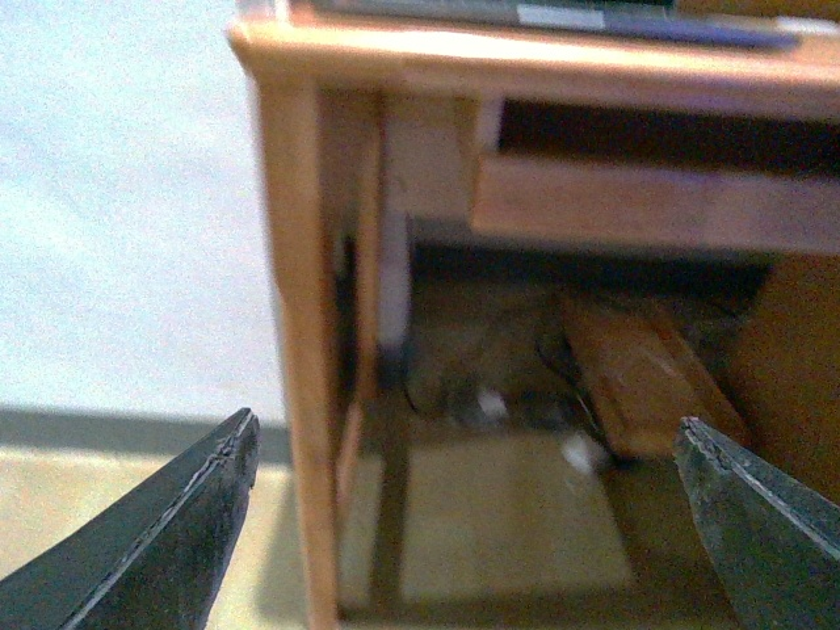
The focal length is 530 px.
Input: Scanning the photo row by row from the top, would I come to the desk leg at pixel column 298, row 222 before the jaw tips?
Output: yes
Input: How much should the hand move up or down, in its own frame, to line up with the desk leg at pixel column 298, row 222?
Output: down by 5.1 centimeters
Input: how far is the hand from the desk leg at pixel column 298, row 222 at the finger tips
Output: 28.8 centimeters
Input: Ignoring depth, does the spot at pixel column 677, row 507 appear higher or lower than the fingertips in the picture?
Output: lower
